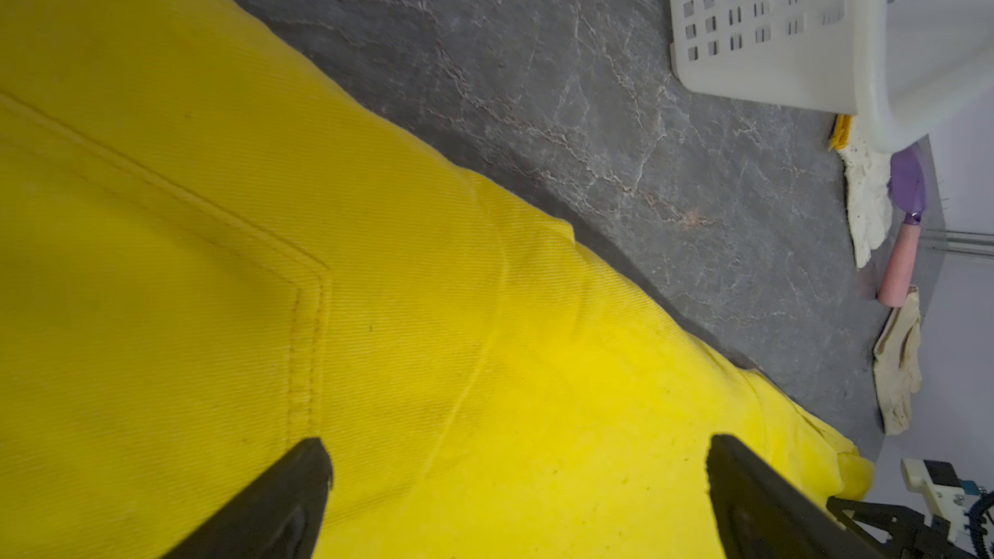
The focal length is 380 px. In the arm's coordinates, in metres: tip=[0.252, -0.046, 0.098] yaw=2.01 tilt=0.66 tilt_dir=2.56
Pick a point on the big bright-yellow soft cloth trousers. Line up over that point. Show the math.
Big bright-yellow soft cloth trousers: at (242, 276)
Going straight down, the gripper lands at: (414, 361)
Error right in the picture ≈ -0.053 m
Error up in the picture ≈ 0.038 m
Picture right, in the arm's axes = (cos(yaw), sin(yaw)) = (cos(2.01), sin(2.01)) = (-0.425, 0.905)
Picture up, in the arm's axes = (-sin(yaw), cos(yaw)) = (-0.905, -0.425)
Move = error right × picture right + error up × picture up = -0.053 × (-0.425, 0.905) + 0.038 × (-0.905, -0.425) = (-0.012, -0.064) m
Goal = tip + move = (0.252, -0.046) + (-0.012, -0.064) = (0.240, -0.110) m
Distance to move = √((-0.012)² + (-0.064)²) = 0.065 m
Already lined up (within 0.02 m)? 0.065 ≥ 0.02, so no
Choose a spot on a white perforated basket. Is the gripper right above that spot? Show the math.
White perforated basket: at (865, 14)
Going straight down, the gripper lands at: (414, 361)
Error right in the picture ≈ 0.126 m
Error up in the picture ≈ 0.116 m
Picture right, in the arm's axes = (cos(yaw), sin(yaw)) = (cos(2.01), sin(2.01)) = (-0.425, 0.905)
Picture up, in the arm's axes = (-sin(yaw), cos(yaw)) = (-0.905, -0.425)
Move = error right × picture right + error up × picture up = 0.126 × (-0.425, 0.905) + 0.116 × (-0.905, -0.425) = (-0.159, 0.065) m
Goal = tip + move = (0.252, -0.046) + (-0.159, 0.065) = (0.093, 0.019) m
Distance to move = √((-0.159)² + 0.065²) = 0.172 m
Lined up (within 0.02 m)? 0.172 ≥ 0.02, so no
